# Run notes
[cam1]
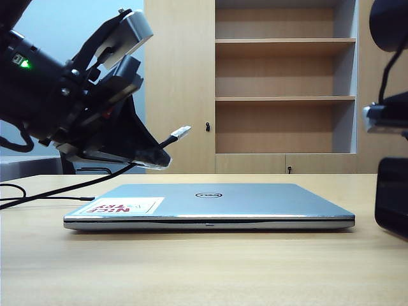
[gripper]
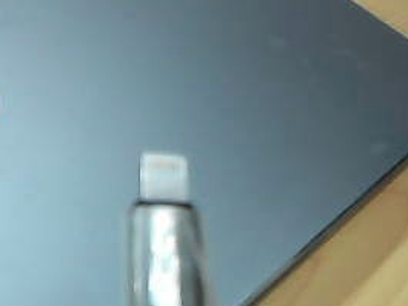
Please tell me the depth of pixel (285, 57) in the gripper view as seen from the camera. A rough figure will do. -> Approx. 26 cm.
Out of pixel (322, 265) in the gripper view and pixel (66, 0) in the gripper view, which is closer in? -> Pixel (322, 265) in the gripper view.
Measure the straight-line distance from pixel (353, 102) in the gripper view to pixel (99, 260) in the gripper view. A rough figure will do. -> Approx. 11 cm.
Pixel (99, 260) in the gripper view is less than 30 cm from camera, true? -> Yep.
